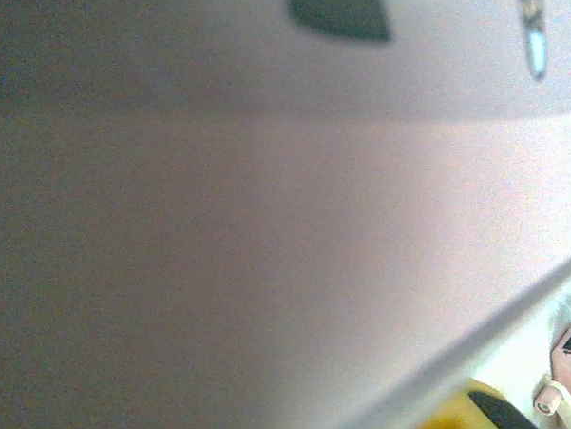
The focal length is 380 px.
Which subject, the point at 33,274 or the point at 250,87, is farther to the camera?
the point at 250,87

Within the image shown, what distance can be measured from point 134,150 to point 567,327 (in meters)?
0.354

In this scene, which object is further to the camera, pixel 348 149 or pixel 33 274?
pixel 348 149

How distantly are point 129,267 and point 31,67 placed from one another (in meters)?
0.053

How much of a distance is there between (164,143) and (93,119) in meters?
0.019

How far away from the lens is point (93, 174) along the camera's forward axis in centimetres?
9.2

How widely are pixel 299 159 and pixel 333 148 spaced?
18 millimetres

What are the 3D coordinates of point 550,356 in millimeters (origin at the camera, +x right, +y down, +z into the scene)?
(195, 104, 279)

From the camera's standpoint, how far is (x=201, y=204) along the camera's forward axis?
112mm

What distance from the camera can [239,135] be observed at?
0.392 feet

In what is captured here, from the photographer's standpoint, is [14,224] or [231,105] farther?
[231,105]

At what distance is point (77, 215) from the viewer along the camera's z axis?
0.295ft

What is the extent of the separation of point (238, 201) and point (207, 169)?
0.015m

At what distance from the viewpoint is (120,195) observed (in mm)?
96

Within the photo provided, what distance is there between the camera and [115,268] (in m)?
0.095

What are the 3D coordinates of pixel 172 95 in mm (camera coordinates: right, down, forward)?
(-32, -34, 105)

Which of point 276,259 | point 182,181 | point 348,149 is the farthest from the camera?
point 348,149

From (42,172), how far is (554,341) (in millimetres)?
344

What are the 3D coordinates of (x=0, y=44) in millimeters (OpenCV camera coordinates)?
(-63, -37, 79)

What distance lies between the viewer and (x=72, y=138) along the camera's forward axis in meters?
0.089

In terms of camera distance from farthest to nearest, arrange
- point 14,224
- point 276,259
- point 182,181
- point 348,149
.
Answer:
point 348,149 > point 276,259 > point 182,181 > point 14,224

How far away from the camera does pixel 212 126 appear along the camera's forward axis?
0.371ft

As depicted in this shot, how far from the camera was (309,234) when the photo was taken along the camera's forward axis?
138 mm
